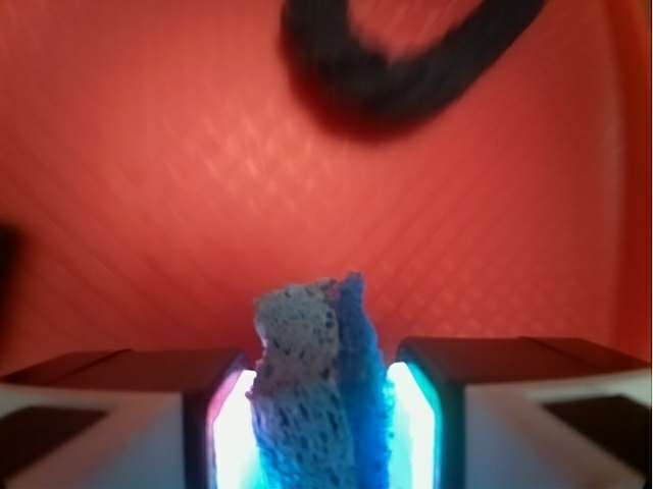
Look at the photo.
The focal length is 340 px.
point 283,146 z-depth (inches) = 4.4
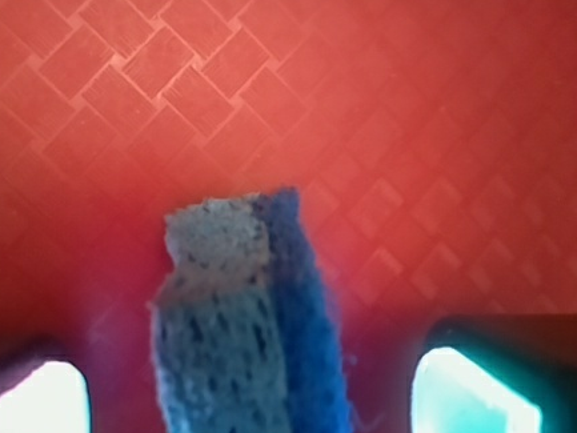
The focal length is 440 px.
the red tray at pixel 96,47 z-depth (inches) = 2.8
